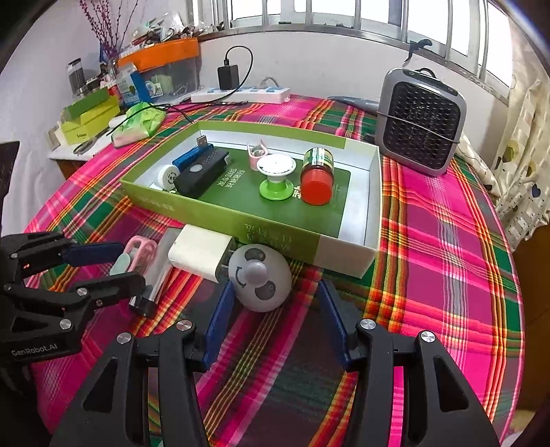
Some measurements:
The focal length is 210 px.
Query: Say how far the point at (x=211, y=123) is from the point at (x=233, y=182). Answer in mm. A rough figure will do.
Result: 113 mm
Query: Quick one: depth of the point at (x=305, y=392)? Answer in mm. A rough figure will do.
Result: 93 mm
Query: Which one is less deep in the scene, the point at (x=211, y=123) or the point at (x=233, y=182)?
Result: The point at (x=233, y=182)
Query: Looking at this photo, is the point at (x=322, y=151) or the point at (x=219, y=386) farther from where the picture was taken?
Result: The point at (x=322, y=151)
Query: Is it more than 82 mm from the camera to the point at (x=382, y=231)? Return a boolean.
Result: True
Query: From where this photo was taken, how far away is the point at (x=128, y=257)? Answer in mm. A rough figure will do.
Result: 129 mm
